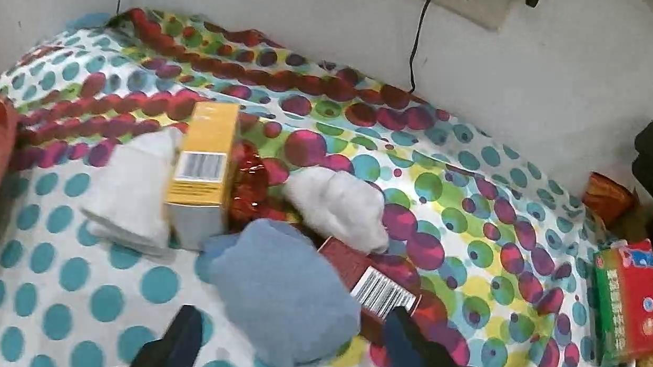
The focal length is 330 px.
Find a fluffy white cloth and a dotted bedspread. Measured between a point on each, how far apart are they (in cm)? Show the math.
Fluffy white cloth: at (341, 201), depth: about 18.2 cm
Dotted bedspread: at (83, 291), depth: about 17.3 cm
Difference in the image plane: about 17.0 cm
Depth difference = 18.2 - 17.3 = 0.9 cm
Distance = sqrt(difference in the image plane^2 + depth difference^2) = sqrt(17.0^2 + 0.9^2) = 17.0 cm
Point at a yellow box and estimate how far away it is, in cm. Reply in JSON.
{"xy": [204, 165], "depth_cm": 17.1}
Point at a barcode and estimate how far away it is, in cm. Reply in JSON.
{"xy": [378, 286], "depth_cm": 16.7}
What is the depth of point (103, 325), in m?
0.17
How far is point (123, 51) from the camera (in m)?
0.30
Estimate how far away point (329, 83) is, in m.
0.30
